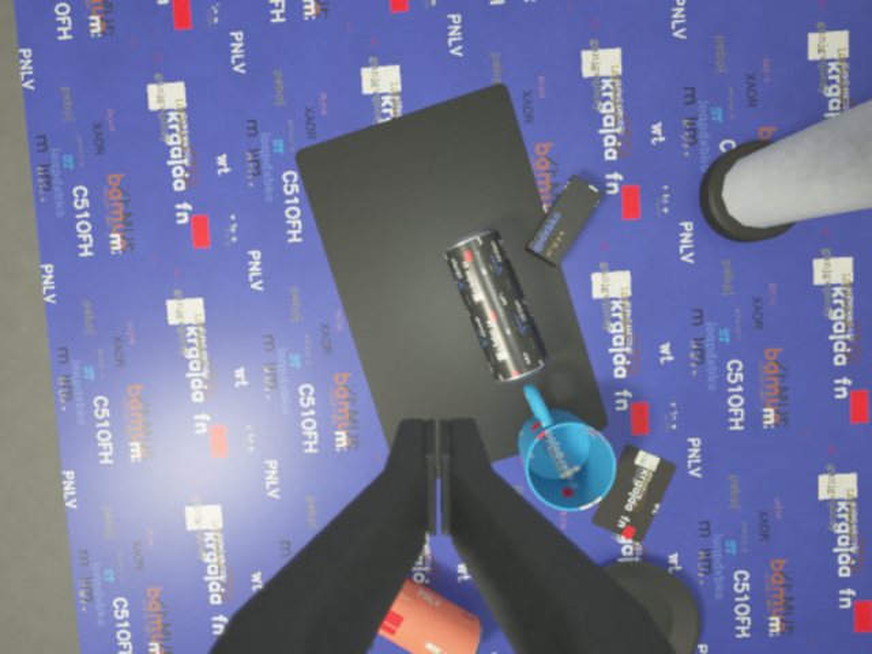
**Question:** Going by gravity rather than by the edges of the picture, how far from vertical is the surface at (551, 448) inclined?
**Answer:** Roughly 90°.

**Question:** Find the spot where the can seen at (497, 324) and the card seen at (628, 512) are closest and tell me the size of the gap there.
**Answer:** Roughly 0.118 m.

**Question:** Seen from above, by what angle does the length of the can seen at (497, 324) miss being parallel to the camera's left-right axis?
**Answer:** Roughly 68°.

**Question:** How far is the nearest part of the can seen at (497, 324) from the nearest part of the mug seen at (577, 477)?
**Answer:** Roughly 0.008 m.

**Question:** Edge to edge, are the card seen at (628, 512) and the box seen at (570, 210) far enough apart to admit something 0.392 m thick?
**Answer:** No.

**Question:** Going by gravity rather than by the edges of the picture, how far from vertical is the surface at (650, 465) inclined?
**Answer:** Roughly 90°.

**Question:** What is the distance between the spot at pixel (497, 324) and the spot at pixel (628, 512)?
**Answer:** Roughly 0.235 m.

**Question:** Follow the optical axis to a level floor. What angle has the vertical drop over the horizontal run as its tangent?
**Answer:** Roughly 87°.

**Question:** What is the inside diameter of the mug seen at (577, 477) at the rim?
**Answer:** Roughly 0.071 m.

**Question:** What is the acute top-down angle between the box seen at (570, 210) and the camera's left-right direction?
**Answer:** Roughly 58°.

